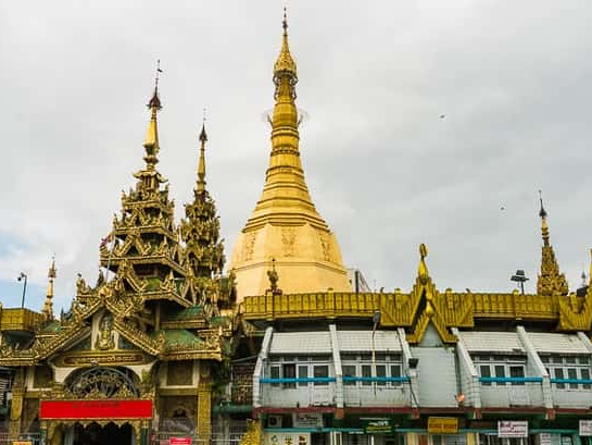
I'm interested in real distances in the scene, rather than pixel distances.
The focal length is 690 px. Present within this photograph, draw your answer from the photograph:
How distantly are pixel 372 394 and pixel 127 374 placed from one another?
992 centimetres

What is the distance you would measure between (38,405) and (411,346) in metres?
16.1

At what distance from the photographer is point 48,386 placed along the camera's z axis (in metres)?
27.7

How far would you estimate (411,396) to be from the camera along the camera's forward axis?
27610mm

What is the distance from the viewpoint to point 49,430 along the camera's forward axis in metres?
27.0

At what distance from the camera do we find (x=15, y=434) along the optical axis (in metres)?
28.1

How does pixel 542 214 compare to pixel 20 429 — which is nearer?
pixel 20 429

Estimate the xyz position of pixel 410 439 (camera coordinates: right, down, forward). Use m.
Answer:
(4.60, 8.75, 28.11)

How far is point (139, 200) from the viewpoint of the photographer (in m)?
33.0

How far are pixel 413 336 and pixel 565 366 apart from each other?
676 cm

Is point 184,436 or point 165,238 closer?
point 184,436

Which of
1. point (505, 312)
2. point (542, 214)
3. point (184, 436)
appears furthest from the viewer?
point (542, 214)

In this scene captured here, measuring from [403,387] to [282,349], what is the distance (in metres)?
5.23

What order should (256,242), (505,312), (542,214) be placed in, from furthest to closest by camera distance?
(542,214), (256,242), (505,312)

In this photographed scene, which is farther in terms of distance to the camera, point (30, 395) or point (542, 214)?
point (542, 214)

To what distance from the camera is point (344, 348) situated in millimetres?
29370

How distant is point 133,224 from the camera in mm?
32260

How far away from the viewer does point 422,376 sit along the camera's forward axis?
2913 cm

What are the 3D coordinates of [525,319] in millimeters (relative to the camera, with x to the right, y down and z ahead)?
(10331, 4368, 31640)

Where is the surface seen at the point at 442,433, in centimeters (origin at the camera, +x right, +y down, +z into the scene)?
(587, 846, 2793)

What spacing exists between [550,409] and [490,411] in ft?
7.30

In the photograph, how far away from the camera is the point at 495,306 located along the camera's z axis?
31395 millimetres

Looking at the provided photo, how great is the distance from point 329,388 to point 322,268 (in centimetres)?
1837
